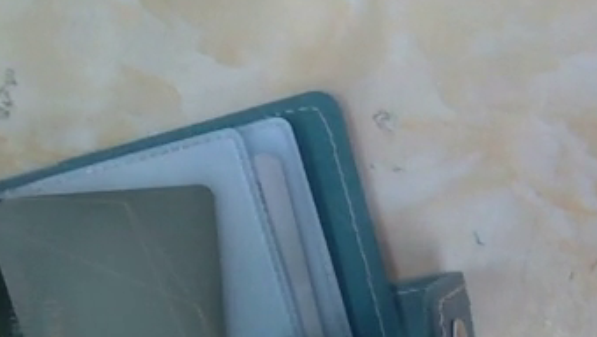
depth from camera for the point at (292, 116)
I need it in millimeters. Use a full sentence.
The camera is separated from the point at (292, 116) by 157 mm.

is the camera less than 80 mm away from the point at (167, 232)
No.

What depth does the camera see the point at (583, 90) at, in millimeters? Use a full sentence.
The distance between the lens and the point at (583, 90) is 155 mm.

What is the distance between the camera and the point at (559, 118), in millimeters? Use a full sentence.
The picture puts the point at (559, 118) at a depth of 155 mm.

How far away does the point at (496, 207) sit from the point where this was shot, in millimeters? Use a full sentence.
Relative to the camera, the point at (496, 207) sits at a depth of 155 mm.

Tell me how far into the scene the point at (299, 146) sits, measured from the camera. I need it in millimeters. Use a full sentence.
The depth of the point at (299, 146) is 157 mm.

what is distance of the point at (473, 116) to the camera
I need it in millimeters. Use a full sentence.
The picture puts the point at (473, 116) at a depth of 156 mm.

